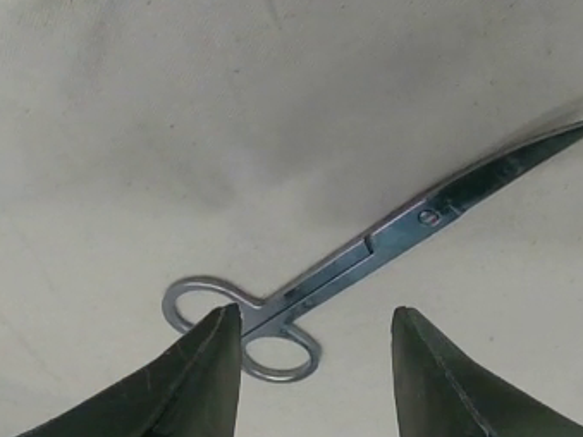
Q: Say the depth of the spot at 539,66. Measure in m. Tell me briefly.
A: The distance between the lens and the spot at 539,66 is 0.132 m.
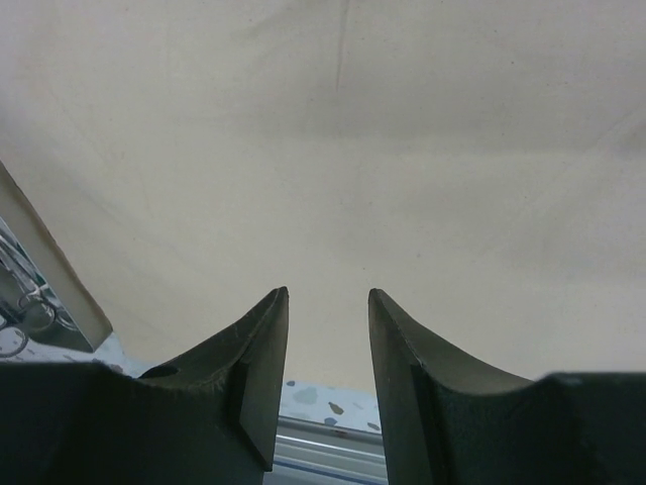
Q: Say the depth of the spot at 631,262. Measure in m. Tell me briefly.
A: The distance between the lens and the spot at 631,262 is 0.199 m.
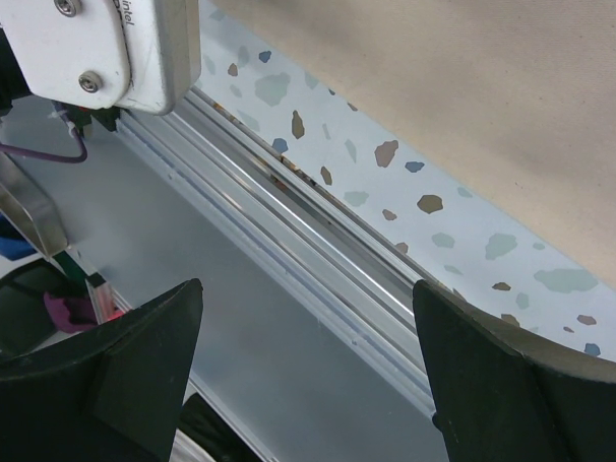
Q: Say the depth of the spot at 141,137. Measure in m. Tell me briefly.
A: The distance between the lens and the spot at 141,137 is 0.406 m.
